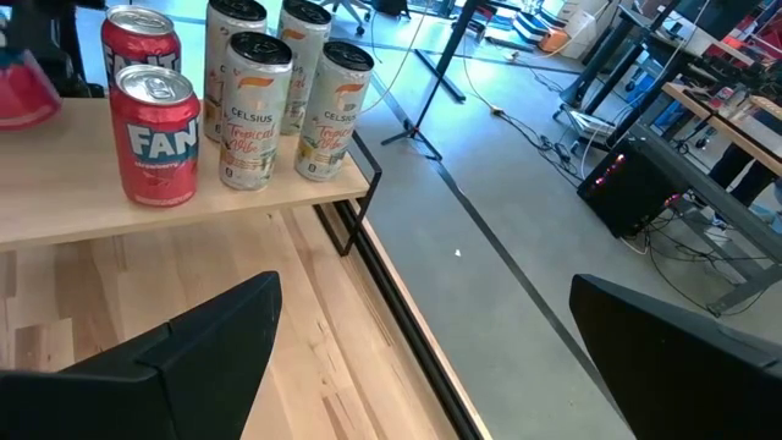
**Question:** Tell me if the red can at pixel (x=139, y=38) is further right than the fingers.
**Answer:** nope

**Question:** Which way is the shelf board at pixel (x=66, y=205) from the gripper, left or right?
**Answer:** left

**Question:** What is the remaining forward travel for the fingers to reach the shelf board at pixel (x=66, y=205) (cm)?
**Answer:** 23.6

**Question:** Determine the vertical component, in the gripper camera image, of the dark-topped can at pixel (x=346, y=62)'s offset from the gripper's pointing line. (Unit: cm)
**Answer:** 6.5 up

**Question:** How far forward of the tool tip is the red can at pixel (x=139, y=38), along the tool axis (cm)?
**Answer:** 29.6

**Question:** Based on this wrist cam shot, is the dark-topped can at pixel (x=346, y=62) left of where the TCP is now?
**Answer:** yep

**Question:** How far must the end effector move forward until its tips are level with the dark-topped can at pixel (x=346, y=62) (cm)?
**Answer:** 33.2

